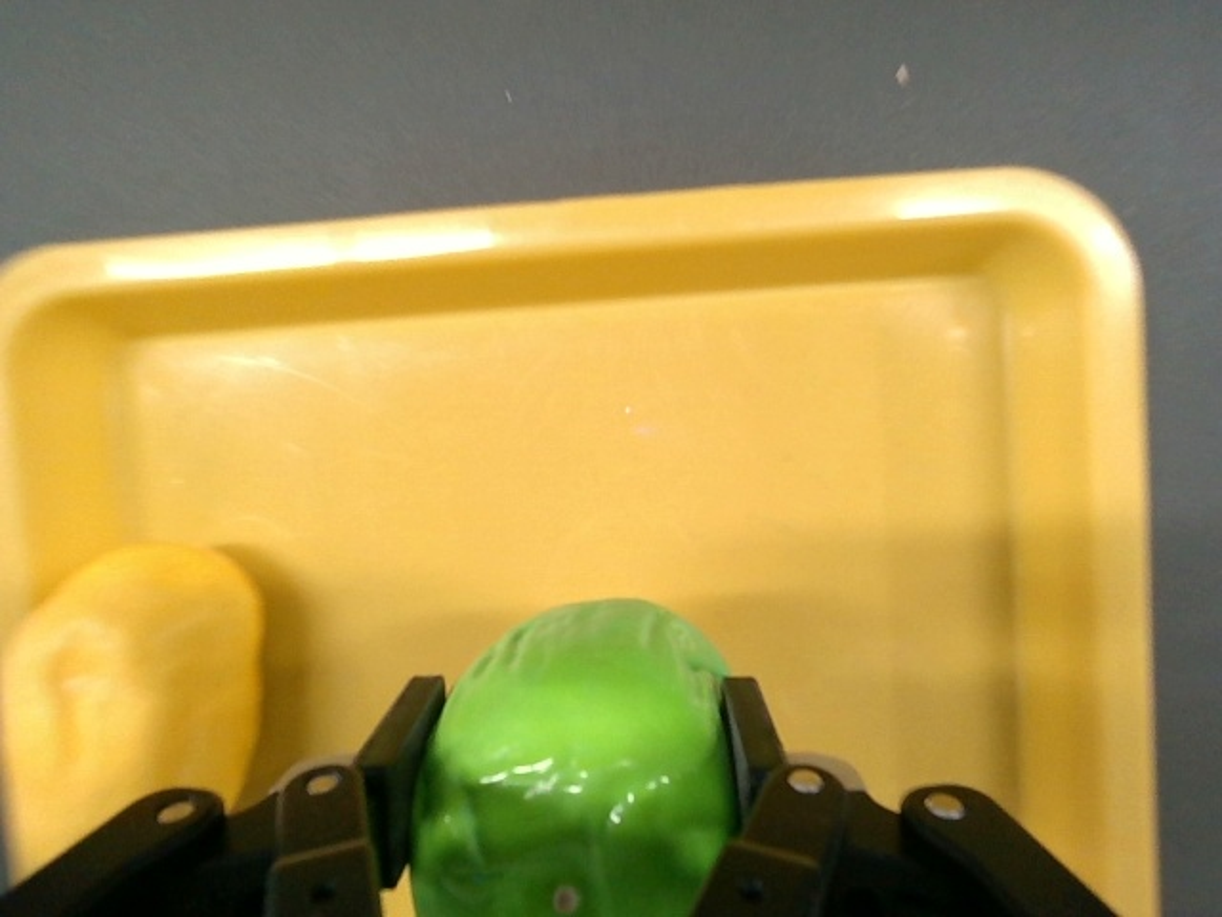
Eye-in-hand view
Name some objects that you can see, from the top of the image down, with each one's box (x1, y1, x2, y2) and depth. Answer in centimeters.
yellow tray: [0, 170, 1157, 915], 23.6 cm
yellow plastic fruit: [0, 544, 263, 879], 19.3 cm

